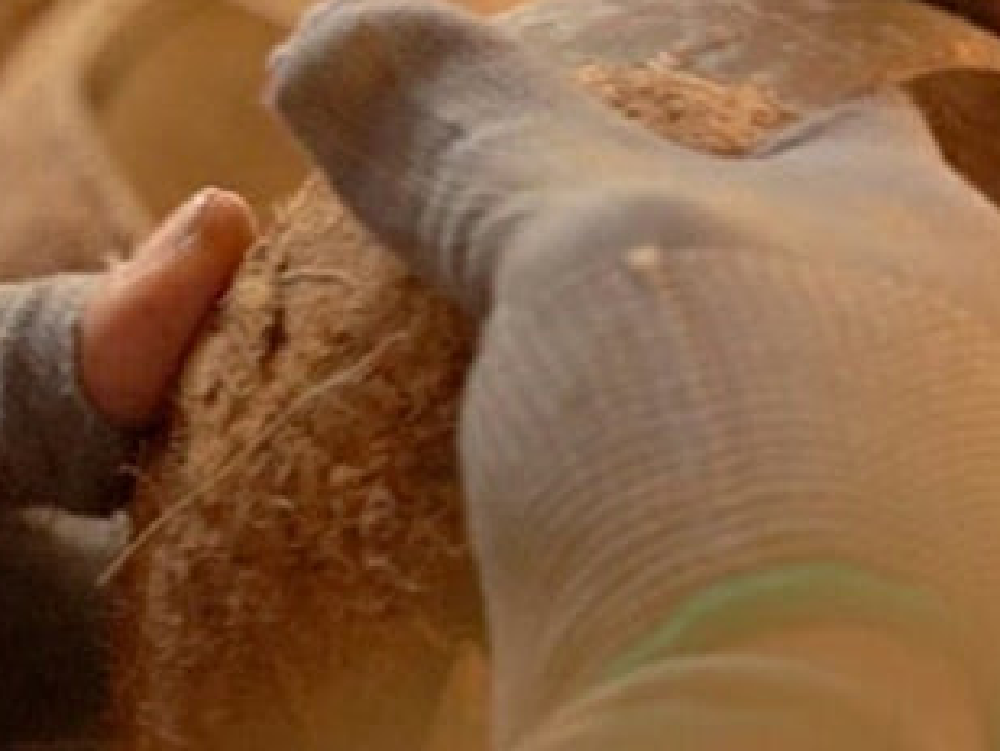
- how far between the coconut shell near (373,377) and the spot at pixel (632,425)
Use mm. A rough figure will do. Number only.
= 54
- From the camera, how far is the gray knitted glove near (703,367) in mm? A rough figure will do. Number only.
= 586
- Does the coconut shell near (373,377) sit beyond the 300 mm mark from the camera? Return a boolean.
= true
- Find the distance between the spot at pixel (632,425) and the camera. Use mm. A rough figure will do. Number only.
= 581
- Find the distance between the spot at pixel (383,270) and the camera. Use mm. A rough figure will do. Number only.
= 633
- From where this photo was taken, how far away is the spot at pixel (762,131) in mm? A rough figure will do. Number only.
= 653
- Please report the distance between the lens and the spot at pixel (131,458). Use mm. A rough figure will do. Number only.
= 646
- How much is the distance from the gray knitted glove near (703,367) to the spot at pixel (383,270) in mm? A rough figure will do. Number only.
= 63
